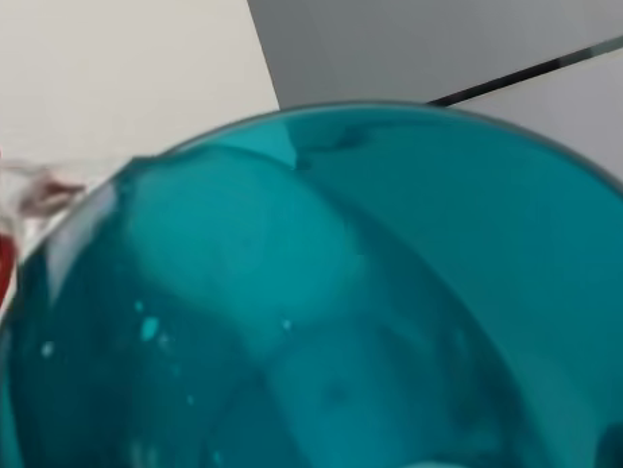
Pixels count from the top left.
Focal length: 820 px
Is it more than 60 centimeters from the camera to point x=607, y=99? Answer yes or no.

No.

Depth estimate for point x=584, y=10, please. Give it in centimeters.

38.0 centimeters.

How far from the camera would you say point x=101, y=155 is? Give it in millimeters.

308 millimeters.

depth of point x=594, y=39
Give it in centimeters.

37.9 centimeters.

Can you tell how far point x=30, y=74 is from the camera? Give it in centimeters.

29.3 centimeters.

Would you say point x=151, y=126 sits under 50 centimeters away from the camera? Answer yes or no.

Yes.

